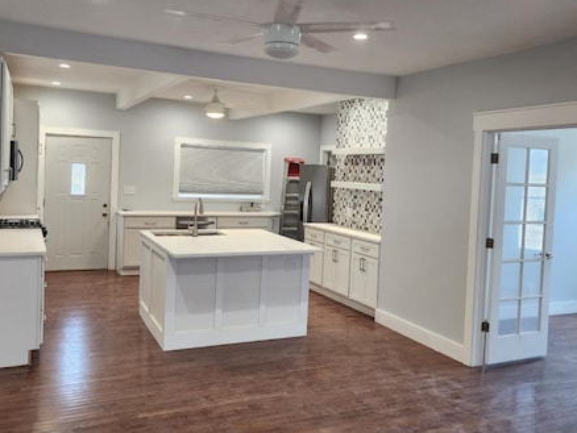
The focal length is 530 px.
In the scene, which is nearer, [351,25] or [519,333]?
[351,25]

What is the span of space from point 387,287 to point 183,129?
4280 mm

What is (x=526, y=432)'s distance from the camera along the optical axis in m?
3.30

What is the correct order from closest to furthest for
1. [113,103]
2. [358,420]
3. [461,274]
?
[358,420], [461,274], [113,103]

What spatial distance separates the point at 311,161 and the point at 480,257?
490 centimetres

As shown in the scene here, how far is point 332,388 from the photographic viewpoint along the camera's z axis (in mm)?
3871

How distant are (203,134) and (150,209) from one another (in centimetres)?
140

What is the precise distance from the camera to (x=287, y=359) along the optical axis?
4444 millimetres

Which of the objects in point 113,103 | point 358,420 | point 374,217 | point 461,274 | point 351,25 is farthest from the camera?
point 113,103

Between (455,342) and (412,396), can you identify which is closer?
(412,396)

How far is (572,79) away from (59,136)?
656 centimetres

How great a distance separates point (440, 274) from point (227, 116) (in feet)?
15.6

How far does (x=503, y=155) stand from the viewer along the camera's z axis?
14.0 ft

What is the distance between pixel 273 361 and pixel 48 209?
15.6 ft

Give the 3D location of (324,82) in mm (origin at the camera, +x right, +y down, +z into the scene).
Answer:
(343, -1267, 4924)

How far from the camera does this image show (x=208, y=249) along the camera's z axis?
455 centimetres

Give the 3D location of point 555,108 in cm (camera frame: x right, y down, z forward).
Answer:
(188, -76, 361)

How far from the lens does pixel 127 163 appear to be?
7.86m

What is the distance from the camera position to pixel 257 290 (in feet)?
15.9

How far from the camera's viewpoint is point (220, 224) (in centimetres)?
800

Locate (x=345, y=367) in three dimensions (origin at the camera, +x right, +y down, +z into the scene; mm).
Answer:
(464, 1211, 4290)

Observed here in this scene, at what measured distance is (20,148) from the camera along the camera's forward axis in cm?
578
